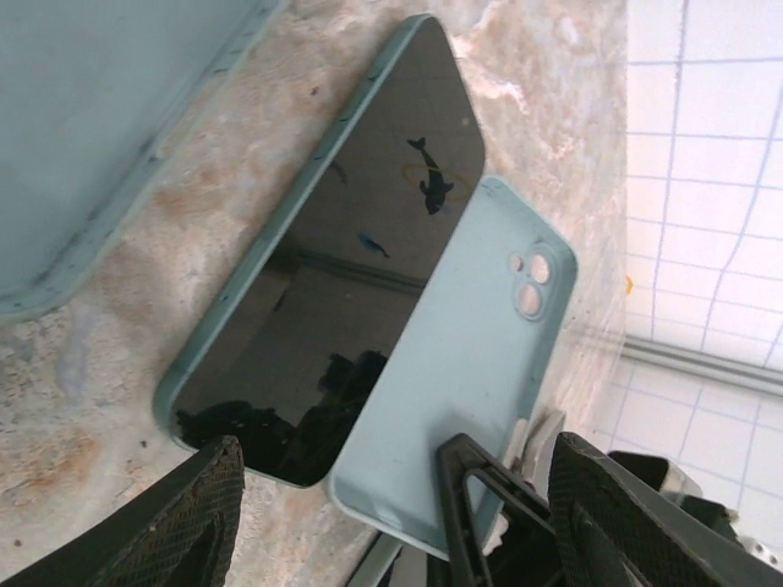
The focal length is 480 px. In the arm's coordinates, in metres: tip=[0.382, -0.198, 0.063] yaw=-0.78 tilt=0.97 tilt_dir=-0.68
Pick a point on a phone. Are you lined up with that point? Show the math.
Phone: at (278, 369)
Spot straight below the gripper: (240, 386)
Error right in the image ≈ 0.012 m
Error up in the image ≈ -0.001 m
Image right, in the arm's axes = (cos(yaw), sin(yaw)) = (cos(-0.78), sin(-0.78)) = (0.711, -0.703)
Image up, in the arm's axes = (-sin(yaw), cos(yaw)) = (0.703, 0.711)
Move = error right · image right + error up · image up = 0.012 · (0.711, -0.703) + (-0.001) · (0.703, 0.711) = (0.008, -0.009) m
Goal = tip + move = (0.382, -0.198) + (0.008, -0.009) = (0.390, -0.207) m
Distance to move = √(0.008² + (-0.009)²) = 0.012 m
Lined up (within 0.02 m)? 0.012 < 0.02, so yes
